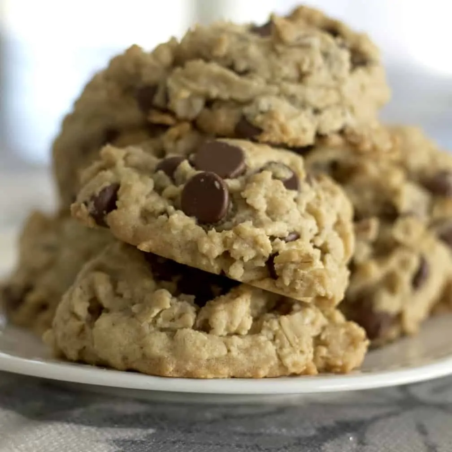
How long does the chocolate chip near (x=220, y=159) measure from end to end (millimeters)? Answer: 10 millimeters.
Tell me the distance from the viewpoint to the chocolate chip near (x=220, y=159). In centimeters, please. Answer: 20.5 centimeters.
